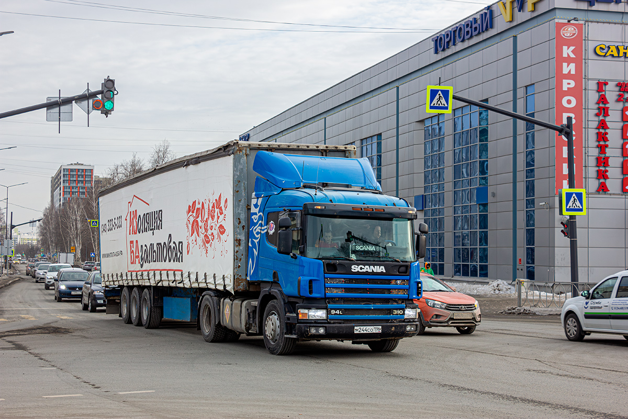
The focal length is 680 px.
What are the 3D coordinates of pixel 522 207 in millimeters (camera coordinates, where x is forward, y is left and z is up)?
(38656, -11828, 134)

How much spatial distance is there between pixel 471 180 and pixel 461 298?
28.2m

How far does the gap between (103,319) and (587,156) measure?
26260 mm

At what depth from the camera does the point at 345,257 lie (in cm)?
1173

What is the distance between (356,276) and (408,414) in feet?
14.2

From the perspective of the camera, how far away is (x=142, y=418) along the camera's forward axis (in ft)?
23.9

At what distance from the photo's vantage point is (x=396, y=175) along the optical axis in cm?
5294

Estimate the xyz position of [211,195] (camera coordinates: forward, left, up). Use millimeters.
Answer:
(15016, 2271, 306)

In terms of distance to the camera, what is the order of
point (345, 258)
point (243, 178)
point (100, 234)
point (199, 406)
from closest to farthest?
1. point (199, 406)
2. point (345, 258)
3. point (243, 178)
4. point (100, 234)

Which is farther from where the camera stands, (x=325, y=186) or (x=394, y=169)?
(x=394, y=169)

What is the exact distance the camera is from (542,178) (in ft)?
121

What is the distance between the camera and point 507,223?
39.9m

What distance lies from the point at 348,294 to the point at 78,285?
25.4 meters

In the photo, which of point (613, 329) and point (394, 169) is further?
point (394, 169)

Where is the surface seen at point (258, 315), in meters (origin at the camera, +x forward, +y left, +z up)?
(13.16, 1.08, -2.04)

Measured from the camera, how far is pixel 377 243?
12.0m

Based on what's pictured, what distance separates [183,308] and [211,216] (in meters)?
3.36

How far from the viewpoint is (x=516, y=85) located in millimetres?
39344

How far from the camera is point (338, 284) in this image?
11586 mm

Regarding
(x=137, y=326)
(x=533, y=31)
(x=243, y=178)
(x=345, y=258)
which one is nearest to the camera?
(x=345, y=258)

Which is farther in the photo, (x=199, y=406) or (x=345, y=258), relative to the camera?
(x=345, y=258)

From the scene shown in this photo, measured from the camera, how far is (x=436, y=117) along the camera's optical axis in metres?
47.7

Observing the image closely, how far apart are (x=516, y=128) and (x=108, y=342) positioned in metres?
30.1
